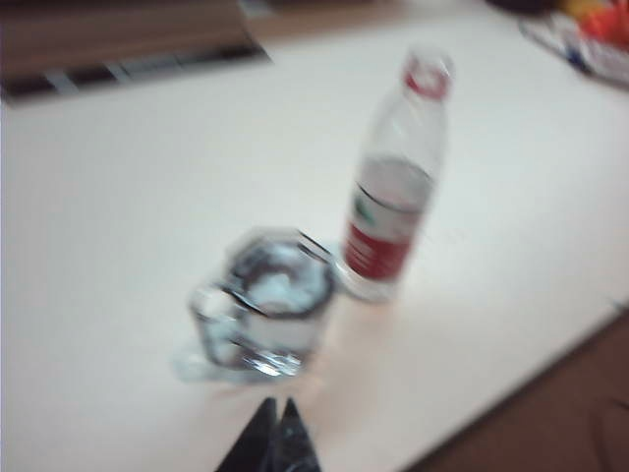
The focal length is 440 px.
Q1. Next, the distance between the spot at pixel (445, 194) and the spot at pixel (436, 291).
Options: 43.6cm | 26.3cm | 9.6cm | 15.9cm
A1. 15.9cm

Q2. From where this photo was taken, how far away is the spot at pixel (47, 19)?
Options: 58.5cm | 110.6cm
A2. 58.5cm

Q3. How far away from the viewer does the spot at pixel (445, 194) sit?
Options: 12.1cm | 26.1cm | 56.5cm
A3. 56.5cm

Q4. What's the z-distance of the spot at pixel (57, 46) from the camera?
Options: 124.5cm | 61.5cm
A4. 61.5cm

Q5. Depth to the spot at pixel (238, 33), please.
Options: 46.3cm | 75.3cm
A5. 75.3cm

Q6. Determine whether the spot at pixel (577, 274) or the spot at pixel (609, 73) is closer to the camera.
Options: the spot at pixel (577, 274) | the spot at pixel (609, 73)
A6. the spot at pixel (577, 274)

